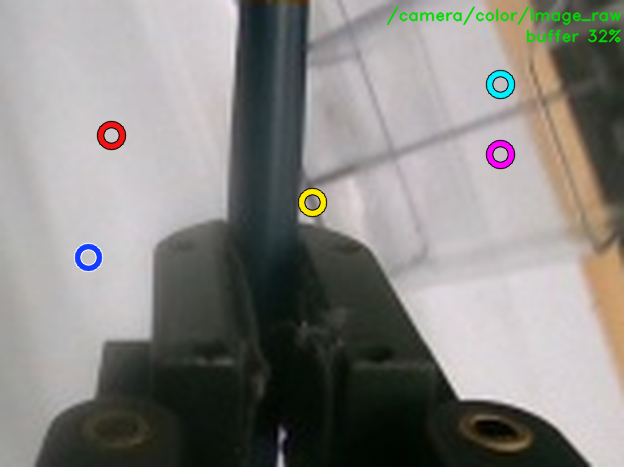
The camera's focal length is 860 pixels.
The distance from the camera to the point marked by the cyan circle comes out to 24 cm.
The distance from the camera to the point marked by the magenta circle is 25 cm.
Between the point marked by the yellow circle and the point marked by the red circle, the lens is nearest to the point marked by the red circle.
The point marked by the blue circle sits 22 cm from the camera.
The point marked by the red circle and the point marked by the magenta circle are 11 cm apart.
